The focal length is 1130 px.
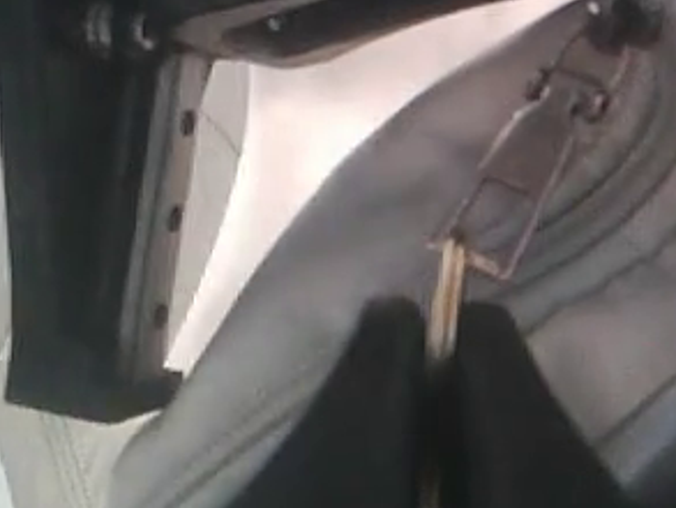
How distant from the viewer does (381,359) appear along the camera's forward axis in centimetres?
10.3

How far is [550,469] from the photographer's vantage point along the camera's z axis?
87 millimetres

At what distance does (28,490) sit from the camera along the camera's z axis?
38.6cm

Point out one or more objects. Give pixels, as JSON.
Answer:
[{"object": "slider", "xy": [621, 1]}]

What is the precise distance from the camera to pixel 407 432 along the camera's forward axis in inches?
3.65

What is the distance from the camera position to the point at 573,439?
0.300ft

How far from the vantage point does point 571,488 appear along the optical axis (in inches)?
3.32
